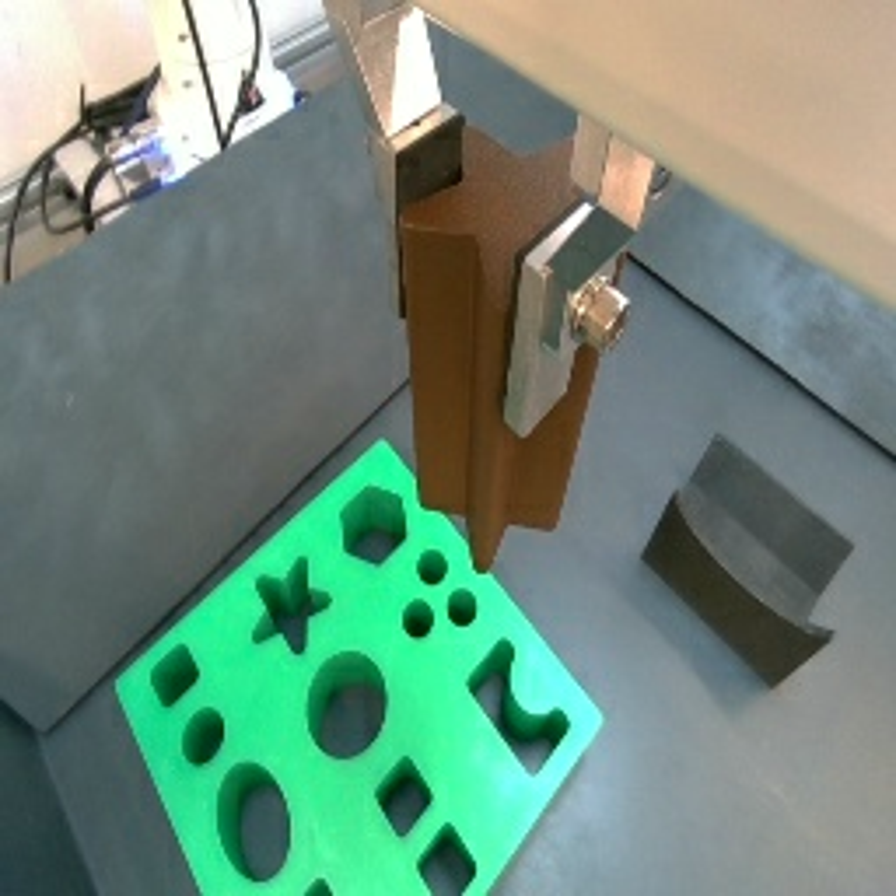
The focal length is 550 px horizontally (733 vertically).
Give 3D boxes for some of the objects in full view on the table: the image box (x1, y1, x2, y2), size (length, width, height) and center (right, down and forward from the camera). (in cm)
1. black curved block: [644, 438, 854, 686]; [11.8, 11.2, 6.2]; [24.0, 5.8, 43.6] cm

